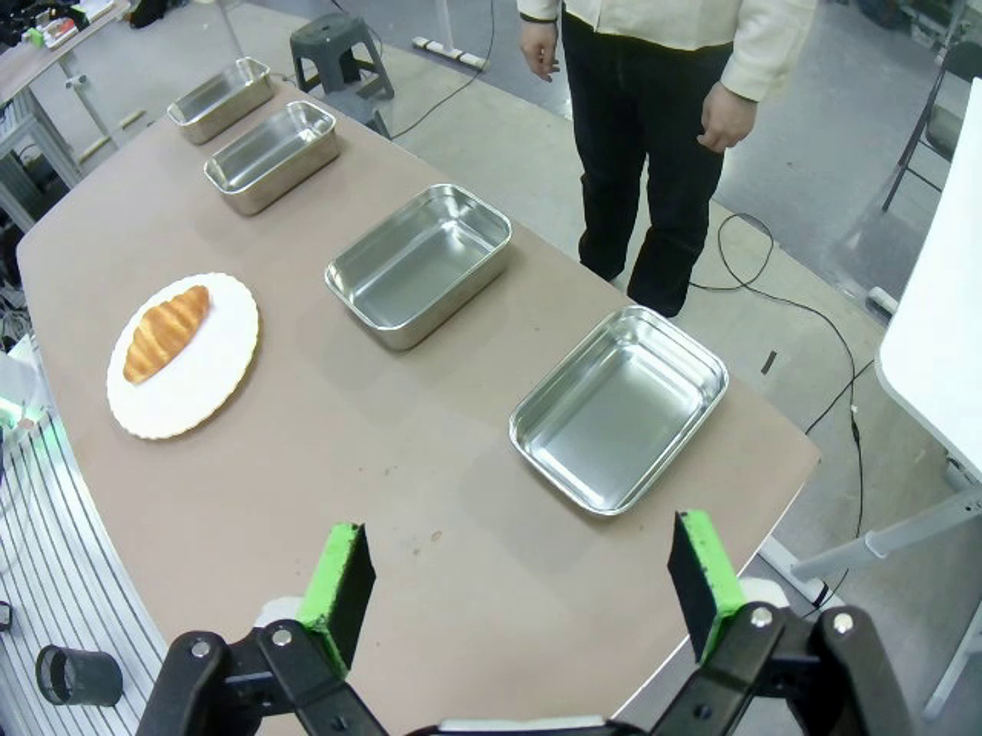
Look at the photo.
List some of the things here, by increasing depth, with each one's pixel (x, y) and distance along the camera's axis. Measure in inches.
- black cup: [65, 676]; 18.1 in
- white table: [929, 359]; 20.4 in
- rectangular metal tray: [608, 420]; 20.5 in
- white plate: [187, 391]; 22.4 in
- croissant: [164, 330]; 22.7 in
- rectangular metal tray: [425, 261]; 24.7 in
- rectangular metal tray: [267, 161]; 29.5 in
- rectangular metal tray: [207, 111]; 30.0 in
- gray plastic stool: [327, 40]; 72.9 in
- white table: [445, 48]; 92.8 in

